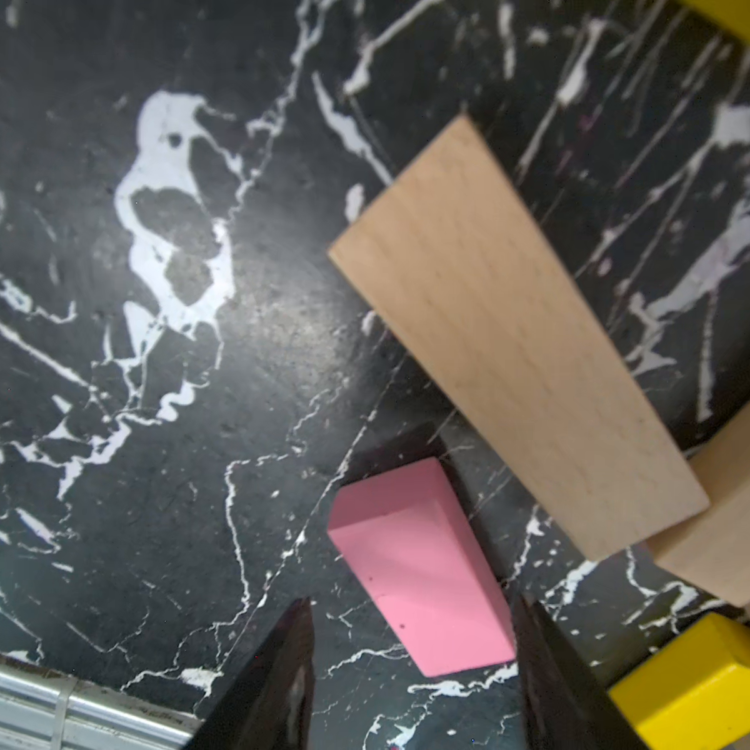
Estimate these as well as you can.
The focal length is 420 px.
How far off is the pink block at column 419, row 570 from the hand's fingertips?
11 mm
